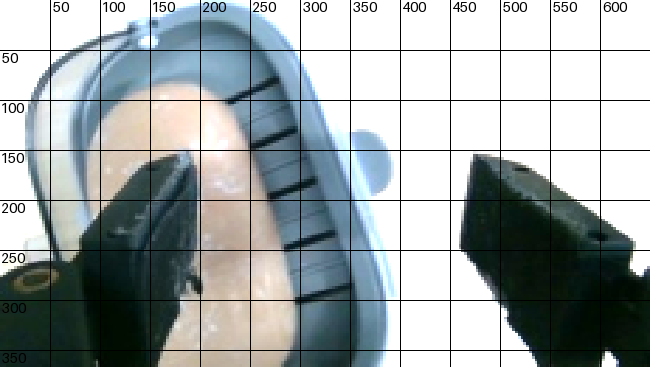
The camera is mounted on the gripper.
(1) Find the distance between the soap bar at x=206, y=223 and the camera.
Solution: 12.0 cm
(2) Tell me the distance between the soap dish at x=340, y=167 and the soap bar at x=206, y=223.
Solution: 3.8 cm
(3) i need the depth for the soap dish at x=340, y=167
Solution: 12.5 cm
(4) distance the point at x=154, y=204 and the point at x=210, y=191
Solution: 4.5 cm
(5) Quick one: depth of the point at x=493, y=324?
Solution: 19.8 cm
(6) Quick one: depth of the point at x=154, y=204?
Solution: 7.5 cm
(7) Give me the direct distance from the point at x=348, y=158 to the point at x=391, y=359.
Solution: 9.9 cm
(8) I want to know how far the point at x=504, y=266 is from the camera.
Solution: 9.0 cm
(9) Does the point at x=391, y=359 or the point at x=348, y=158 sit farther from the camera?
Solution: the point at x=391, y=359
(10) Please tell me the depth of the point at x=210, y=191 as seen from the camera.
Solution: 12.0 cm
